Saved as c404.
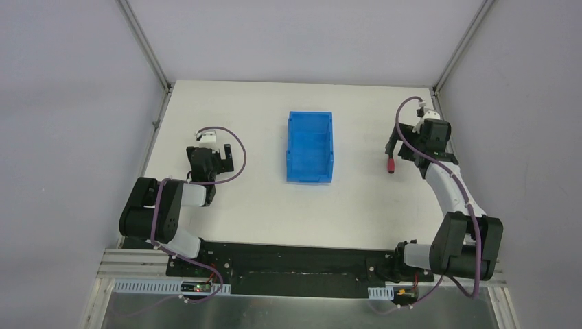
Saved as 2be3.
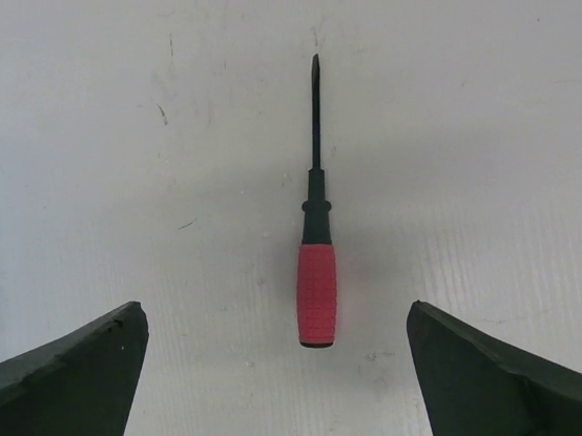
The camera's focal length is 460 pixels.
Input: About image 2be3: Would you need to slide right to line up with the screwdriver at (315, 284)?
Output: Yes
